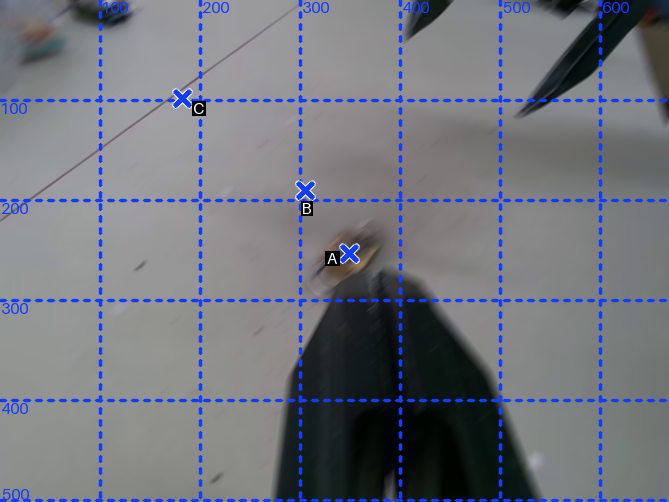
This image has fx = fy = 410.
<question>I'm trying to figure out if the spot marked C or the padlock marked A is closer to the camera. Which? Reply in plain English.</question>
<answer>The padlock marked A is the nearer one.</answer>
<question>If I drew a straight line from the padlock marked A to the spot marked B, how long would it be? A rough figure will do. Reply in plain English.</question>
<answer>Estimated: 0.06 metres.</answer>
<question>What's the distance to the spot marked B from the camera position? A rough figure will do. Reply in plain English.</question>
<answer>Depth: 0.26 metres.</answer>
